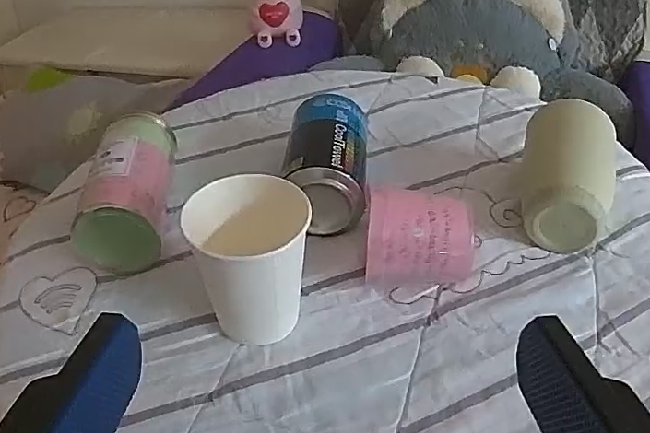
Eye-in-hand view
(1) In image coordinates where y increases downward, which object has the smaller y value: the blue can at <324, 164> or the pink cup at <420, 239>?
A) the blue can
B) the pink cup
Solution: A
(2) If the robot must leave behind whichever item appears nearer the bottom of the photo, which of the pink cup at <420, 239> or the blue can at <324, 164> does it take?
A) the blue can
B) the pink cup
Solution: A
